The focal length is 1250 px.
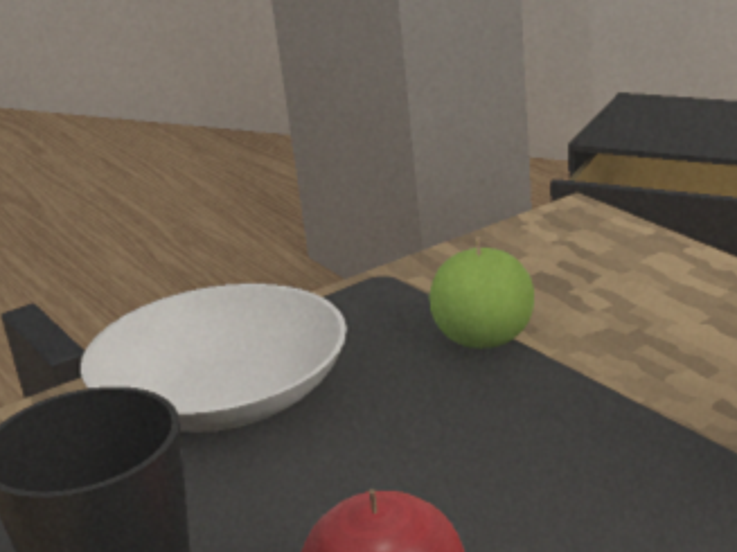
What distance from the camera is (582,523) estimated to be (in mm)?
591

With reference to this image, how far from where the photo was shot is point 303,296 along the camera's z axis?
0.770 meters

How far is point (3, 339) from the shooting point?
9.411ft

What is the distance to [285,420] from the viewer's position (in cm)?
70.7

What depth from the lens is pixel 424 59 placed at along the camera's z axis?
96.47 inches

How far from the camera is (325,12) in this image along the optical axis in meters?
2.625

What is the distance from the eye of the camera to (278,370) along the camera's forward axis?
750 mm
